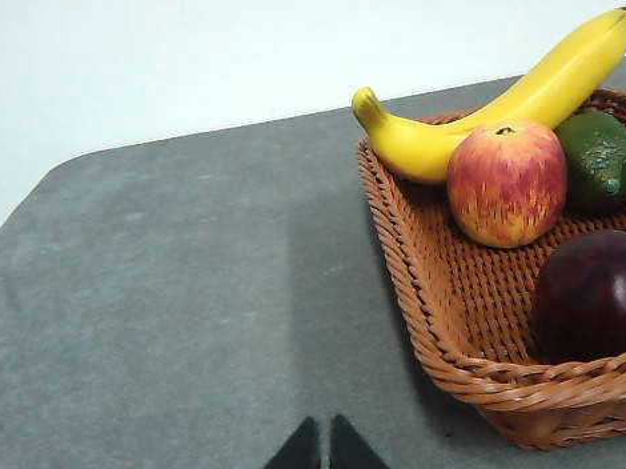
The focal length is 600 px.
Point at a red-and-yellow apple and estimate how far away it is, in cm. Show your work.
Pixel: (506, 184)
Endpoints: (507, 120), (507, 247)
Span in pixels = 247 - 120 = 127 px
Real span ~ 7.5 cm
Distance from the camera = focal length * real span / span in pixels = 600 * 7.5 / 127 = 35.4 cm
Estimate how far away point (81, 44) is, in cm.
65.8
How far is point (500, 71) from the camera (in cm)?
71.6
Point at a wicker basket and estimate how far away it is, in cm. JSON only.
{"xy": [462, 291], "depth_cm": 34.5}
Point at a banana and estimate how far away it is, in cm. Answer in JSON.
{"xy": [417, 148], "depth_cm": 39.3}
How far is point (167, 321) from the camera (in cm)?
38.8
